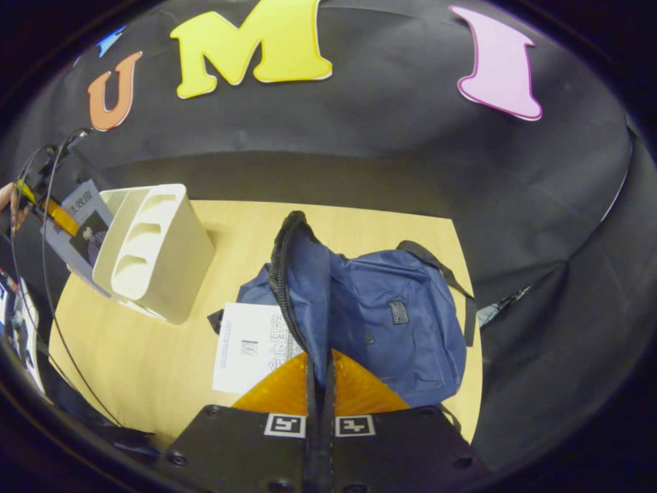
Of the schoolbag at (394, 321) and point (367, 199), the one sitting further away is point (367, 199).
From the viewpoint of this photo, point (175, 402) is 28.6 centimetres away.
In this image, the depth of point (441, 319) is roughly 35.4 centimetres.
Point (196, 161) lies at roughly 50.3 centimetres from the camera.
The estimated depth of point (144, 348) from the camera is 35.1 centimetres.
